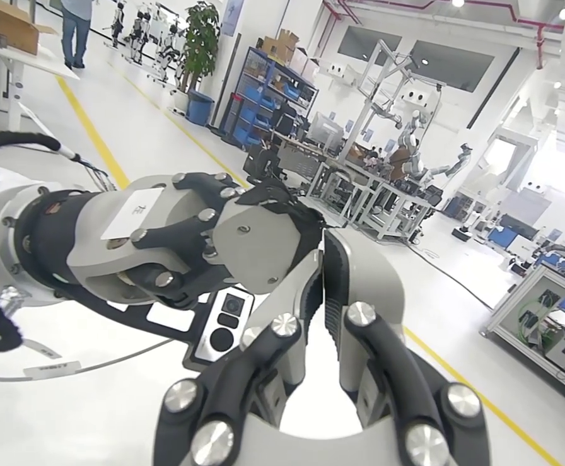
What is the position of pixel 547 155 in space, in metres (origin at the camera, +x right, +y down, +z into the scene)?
(5.584, -1.629, 5.234)

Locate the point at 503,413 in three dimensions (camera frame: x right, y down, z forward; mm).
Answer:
(1528, 1254, 1673)

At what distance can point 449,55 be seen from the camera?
559.6 centimetres

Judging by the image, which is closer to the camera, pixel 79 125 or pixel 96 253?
pixel 96 253

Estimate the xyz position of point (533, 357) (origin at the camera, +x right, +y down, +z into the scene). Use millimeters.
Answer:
(2382, 1183, 2286)

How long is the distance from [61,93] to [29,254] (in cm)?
473.5

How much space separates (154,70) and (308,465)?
8095 millimetres

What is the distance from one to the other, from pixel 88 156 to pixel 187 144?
1759 millimetres

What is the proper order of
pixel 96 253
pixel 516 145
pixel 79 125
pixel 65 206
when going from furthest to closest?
pixel 516 145
pixel 79 125
pixel 65 206
pixel 96 253

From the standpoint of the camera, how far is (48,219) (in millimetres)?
170

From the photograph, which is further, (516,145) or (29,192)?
(516,145)

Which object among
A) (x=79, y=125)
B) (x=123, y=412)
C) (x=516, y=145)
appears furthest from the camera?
(x=516, y=145)

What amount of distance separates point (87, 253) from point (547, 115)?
7790mm

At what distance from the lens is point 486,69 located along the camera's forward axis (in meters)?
5.156

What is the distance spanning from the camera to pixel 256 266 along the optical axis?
5.59 inches

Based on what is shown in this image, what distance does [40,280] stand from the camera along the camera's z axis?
17.5 cm

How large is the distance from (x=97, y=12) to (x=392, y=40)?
626.5 cm

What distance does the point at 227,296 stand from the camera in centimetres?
24.1

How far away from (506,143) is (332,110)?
12.571 ft

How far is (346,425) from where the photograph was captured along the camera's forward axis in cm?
47.9

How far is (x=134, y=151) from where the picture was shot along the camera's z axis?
3.192m

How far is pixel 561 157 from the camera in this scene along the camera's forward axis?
509.5 cm

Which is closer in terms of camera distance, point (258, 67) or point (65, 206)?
point (65, 206)
